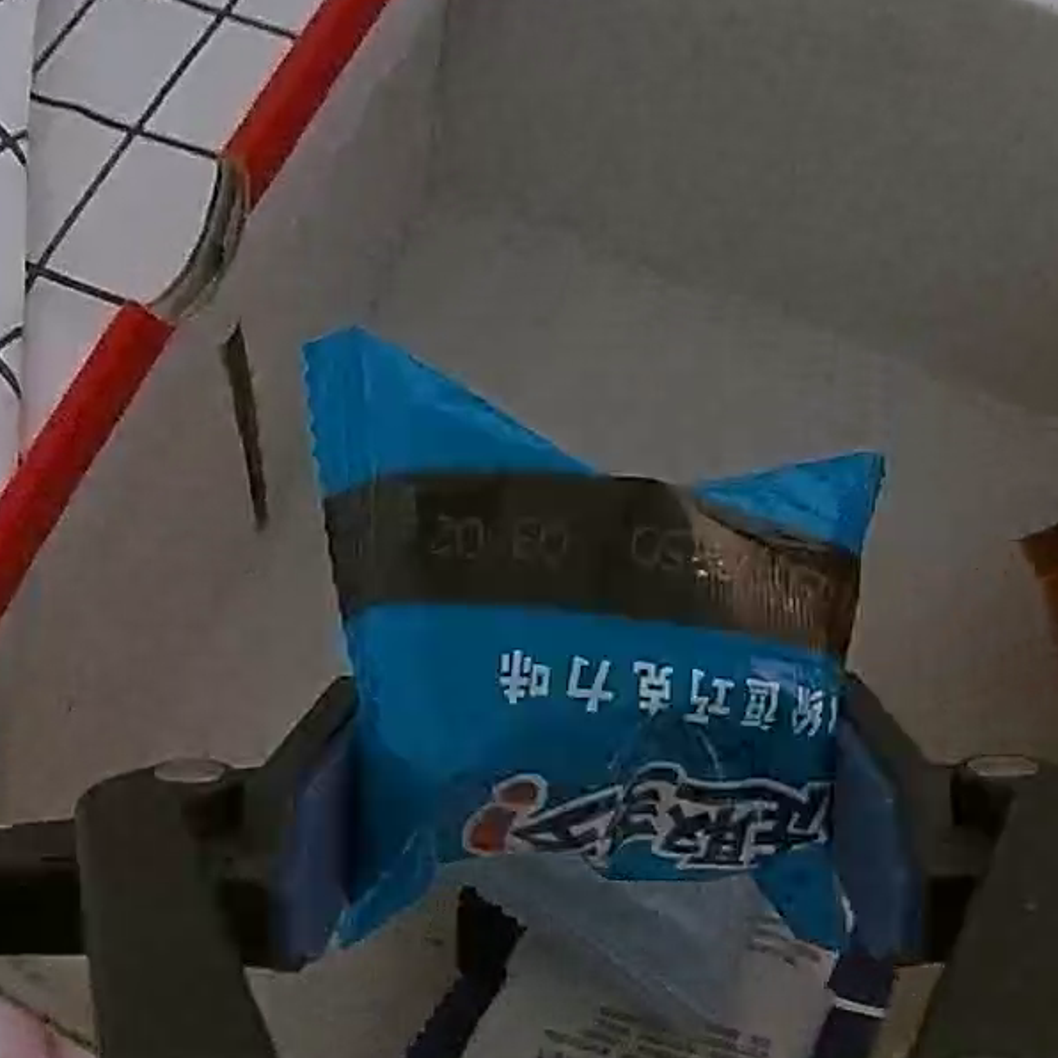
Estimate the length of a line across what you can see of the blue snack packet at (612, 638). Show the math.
Physical size: about 5.0 cm
Edges: (345, 636), (846, 641)
Size in pixels = sqrt((846 - 345)^2 + (641 - 636)^2) = 501 px
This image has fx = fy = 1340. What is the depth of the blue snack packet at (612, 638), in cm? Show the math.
Depth = focal length * physical size / size in pixels = 1340 * 5.0 / 501 = 13.4 cm
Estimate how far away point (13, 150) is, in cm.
30.6
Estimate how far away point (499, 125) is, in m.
0.29
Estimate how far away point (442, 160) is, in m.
0.30
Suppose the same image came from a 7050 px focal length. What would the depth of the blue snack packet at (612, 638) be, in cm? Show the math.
Depth = focal length * physical size / size in pixels = 7050 * 5.0 / 501 = 70.4 cm
